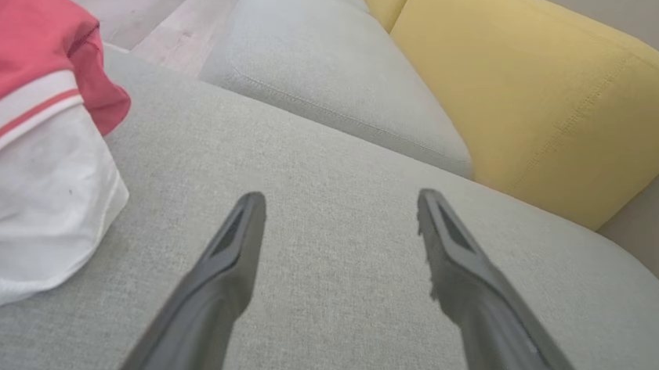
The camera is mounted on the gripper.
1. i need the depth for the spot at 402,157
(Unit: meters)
0.556 meters
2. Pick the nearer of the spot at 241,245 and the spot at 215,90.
the spot at 241,245
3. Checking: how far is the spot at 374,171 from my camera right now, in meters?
0.455 meters
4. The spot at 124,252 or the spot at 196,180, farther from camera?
the spot at 196,180
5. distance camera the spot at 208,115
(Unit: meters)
0.404 meters
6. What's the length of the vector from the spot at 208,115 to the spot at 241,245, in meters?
0.347 meters
